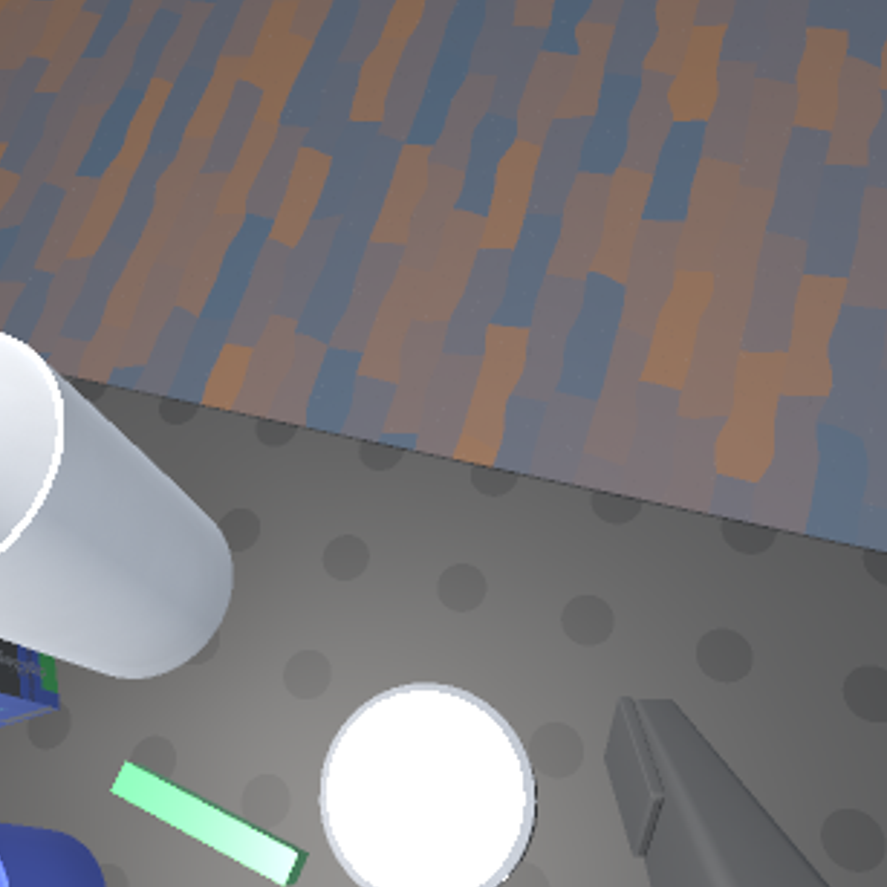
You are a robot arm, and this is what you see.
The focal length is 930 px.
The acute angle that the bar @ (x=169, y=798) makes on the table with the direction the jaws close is 26 degrees.
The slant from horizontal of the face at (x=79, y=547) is 90 degrees.
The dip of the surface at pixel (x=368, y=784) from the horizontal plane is 0 degrees.
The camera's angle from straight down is 25 degrees.
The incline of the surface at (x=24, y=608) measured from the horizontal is 90 degrees.
